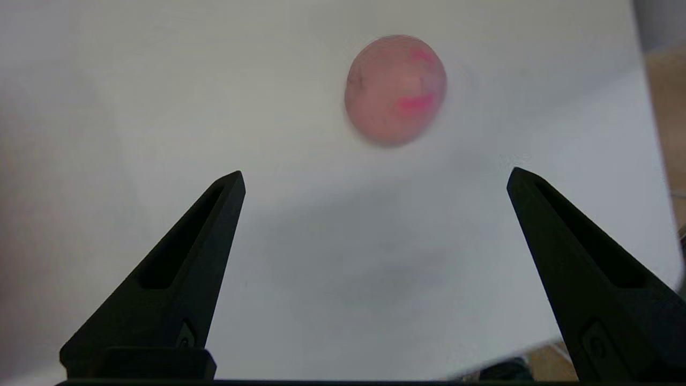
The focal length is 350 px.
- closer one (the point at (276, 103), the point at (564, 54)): The point at (276, 103).
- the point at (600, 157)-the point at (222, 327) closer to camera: The point at (222, 327).
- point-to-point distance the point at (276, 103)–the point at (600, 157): 31.8 centimeters.
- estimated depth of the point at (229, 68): 25.5 centimeters.
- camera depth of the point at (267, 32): 26.0 centimeters.
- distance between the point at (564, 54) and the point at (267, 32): 28.1 centimeters.
